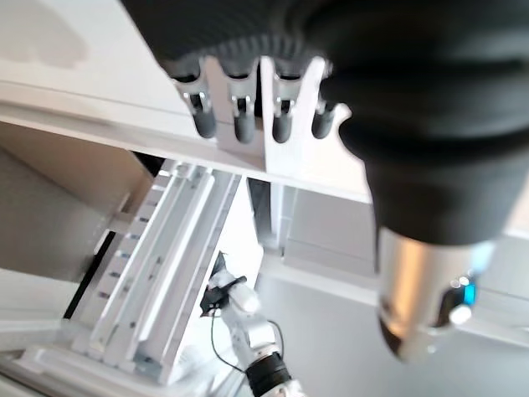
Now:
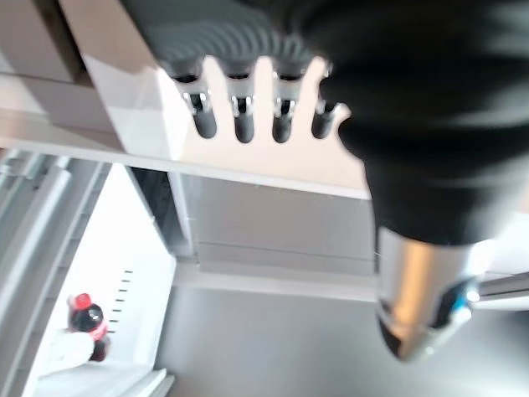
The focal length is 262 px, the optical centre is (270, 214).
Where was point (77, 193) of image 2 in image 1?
[219, 194]
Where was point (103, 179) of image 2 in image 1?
[236, 185]
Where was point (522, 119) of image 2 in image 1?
on the gripper
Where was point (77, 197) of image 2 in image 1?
[219, 196]
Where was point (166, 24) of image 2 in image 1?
on the gripper
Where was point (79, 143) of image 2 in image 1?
[237, 164]
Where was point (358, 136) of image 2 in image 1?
on the gripper
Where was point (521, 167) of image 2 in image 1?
on the gripper
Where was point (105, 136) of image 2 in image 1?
[253, 160]
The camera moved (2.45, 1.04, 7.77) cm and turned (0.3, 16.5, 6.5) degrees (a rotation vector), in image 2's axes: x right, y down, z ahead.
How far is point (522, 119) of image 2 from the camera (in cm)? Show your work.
Match in image 1: it moves with the camera, so can't triangulate
Estimated depth ≈ 5.0 cm
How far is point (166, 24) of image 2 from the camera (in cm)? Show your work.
Match in image 1: it moves with the camera, so can't triangulate
Estimated depth ≈ 7.2 cm
